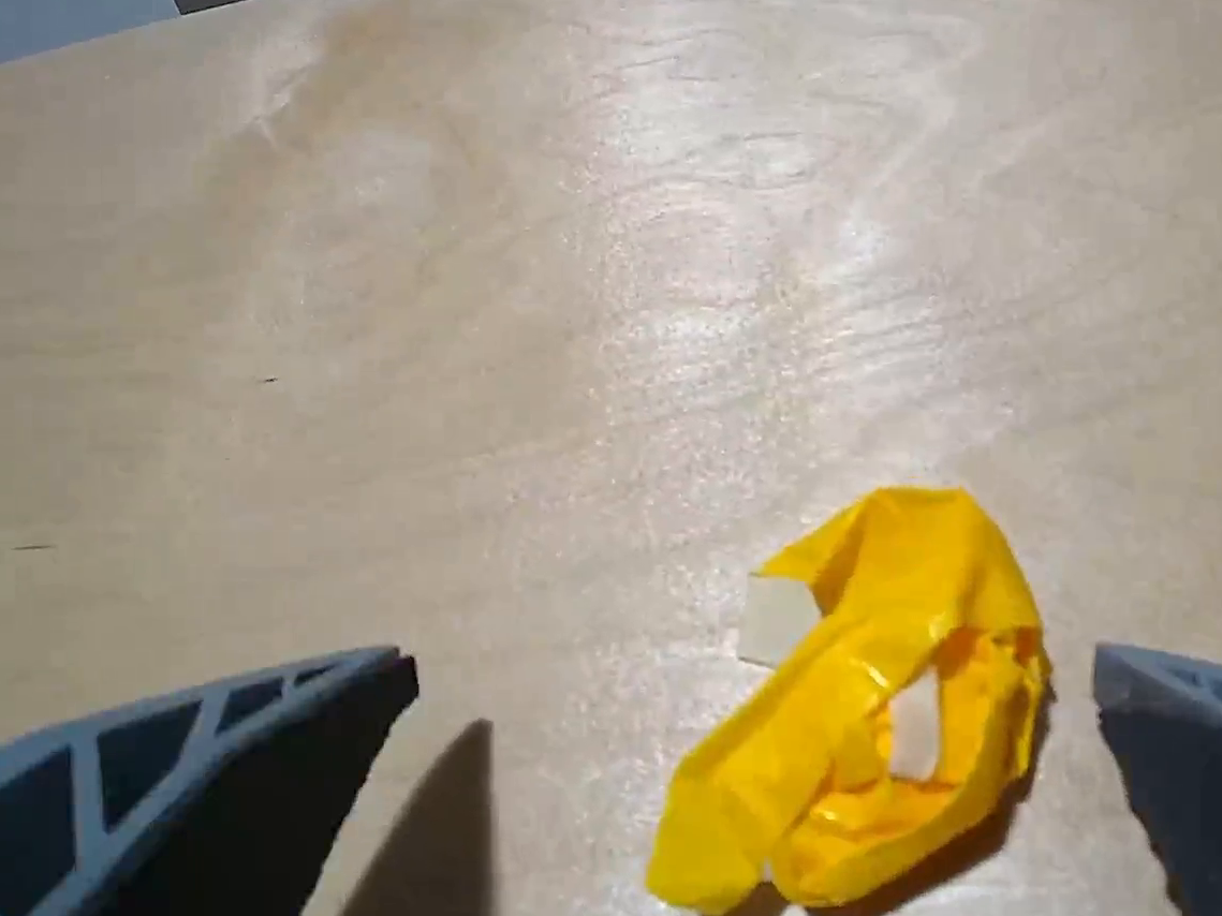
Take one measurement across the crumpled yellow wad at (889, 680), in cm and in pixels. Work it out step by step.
Real span ~ 4.6 cm
Edge pixels: (797, 905), (967, 494)
Span in pixels = sqrt((967 - 797)**2 + (905 - 494)**2) = 445 px
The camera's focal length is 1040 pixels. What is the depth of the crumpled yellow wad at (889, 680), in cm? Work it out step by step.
Distance = focal length * real span / span in pixels = 1040 * 4.6 / 445 = 10.8 cm
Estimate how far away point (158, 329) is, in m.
0.214
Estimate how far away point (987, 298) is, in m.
0.177
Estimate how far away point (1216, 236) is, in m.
0.179
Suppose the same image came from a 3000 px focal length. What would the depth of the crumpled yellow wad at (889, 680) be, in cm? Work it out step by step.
Distance = focal length * real span / span in pixels = 3000 * 4.6 / 445 = 31.0 cm
